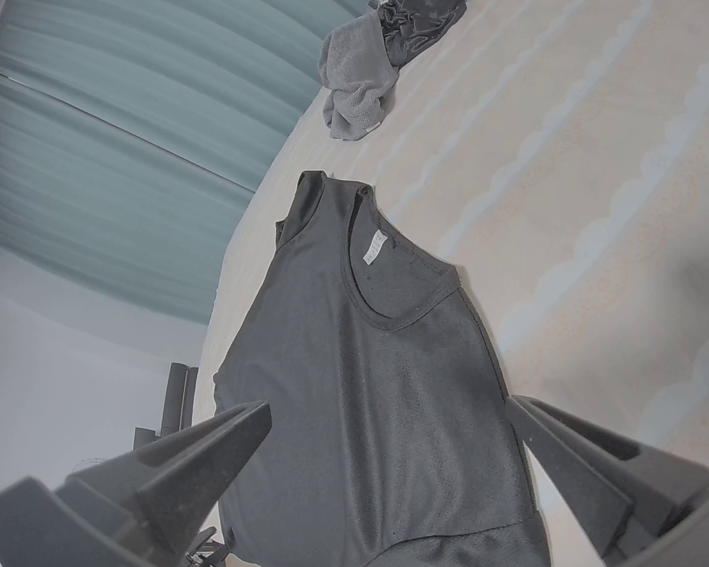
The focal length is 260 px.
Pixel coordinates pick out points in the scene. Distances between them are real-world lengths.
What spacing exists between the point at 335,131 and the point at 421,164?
0.233 m

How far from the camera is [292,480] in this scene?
0.235 m

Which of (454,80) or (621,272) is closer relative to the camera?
(621,272)

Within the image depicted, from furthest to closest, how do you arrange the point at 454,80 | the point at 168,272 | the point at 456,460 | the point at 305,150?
the point at 168,272
the point at 305,150
the point at 454,80
the point at 456,460

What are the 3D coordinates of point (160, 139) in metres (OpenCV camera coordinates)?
(-1.191, -0.842, 1.234)

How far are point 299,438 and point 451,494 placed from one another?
18.0 centimetres

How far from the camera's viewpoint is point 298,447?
24.4cm

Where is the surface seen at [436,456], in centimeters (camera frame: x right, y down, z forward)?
(4.5, 9.9, 12.7)

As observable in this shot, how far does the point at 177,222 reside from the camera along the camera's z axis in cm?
167.2

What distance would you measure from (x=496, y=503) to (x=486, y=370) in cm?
7.0

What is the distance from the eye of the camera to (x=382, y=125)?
12.80 inches

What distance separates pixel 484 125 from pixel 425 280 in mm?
140

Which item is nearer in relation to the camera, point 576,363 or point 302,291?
point 576,363

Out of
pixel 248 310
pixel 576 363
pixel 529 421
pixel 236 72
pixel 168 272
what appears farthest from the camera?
pixel 168 272

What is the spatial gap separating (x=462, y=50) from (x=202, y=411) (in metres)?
1.064

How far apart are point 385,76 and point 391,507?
0.514m

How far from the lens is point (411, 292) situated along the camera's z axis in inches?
7.35

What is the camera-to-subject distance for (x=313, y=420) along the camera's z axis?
236 millimetres

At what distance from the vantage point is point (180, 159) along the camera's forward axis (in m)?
1.361

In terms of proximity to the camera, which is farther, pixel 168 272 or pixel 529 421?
pixel 168 272

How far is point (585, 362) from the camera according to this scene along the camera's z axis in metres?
0.085

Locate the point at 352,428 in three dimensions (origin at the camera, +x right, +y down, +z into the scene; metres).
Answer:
(-0.003, 0.112, 0.187)

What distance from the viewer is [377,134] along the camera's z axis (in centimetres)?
33.0
